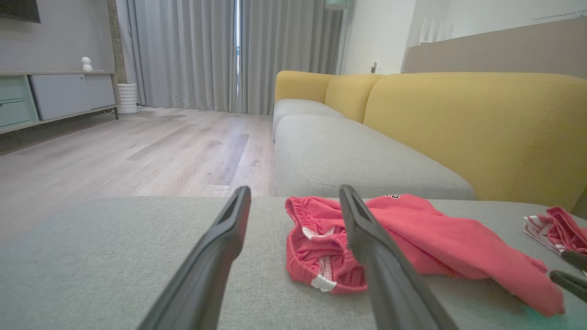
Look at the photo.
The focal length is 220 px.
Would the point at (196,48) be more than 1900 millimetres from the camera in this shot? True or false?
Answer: True.
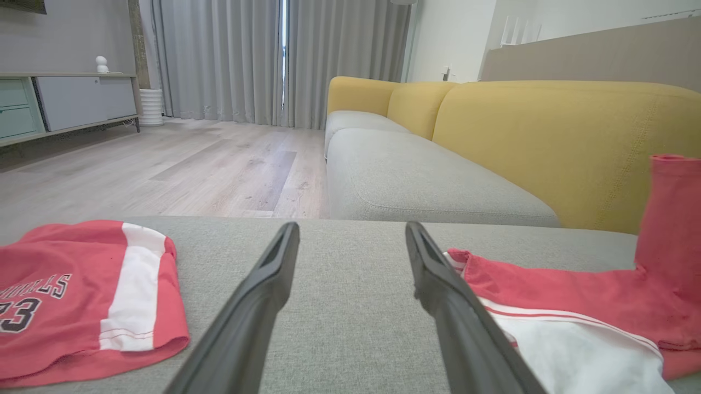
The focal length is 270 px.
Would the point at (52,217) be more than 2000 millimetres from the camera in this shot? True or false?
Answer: False.
